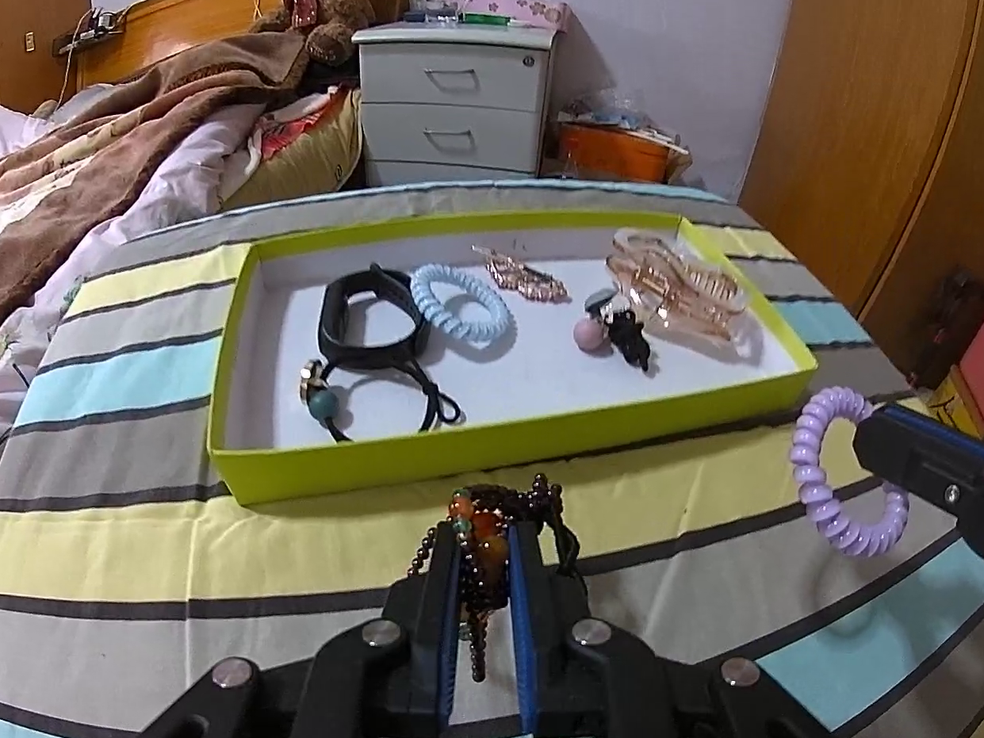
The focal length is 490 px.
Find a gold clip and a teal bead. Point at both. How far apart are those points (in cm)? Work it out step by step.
Gold clip: pixel (522, 275), depth: about 27.1 cm
Teal bead: pixel (323, 404), depth: about 19.5 cm
Difference across the image: about 11.6 cm
Depth difference = 27.1 - 19.5 = 7.6 cm
Total distance = sqrt(difference across the image^2 + depth difference^2) = sqrt(11.6^2 + 7.6^2) = 13.9 cm
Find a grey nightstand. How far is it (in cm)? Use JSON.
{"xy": [459, 95], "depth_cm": 83.5}
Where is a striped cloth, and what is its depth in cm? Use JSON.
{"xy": [188, 555], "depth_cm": 15.9}
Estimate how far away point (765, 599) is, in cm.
16.1
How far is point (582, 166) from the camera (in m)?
1.09
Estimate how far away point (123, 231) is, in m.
0.43
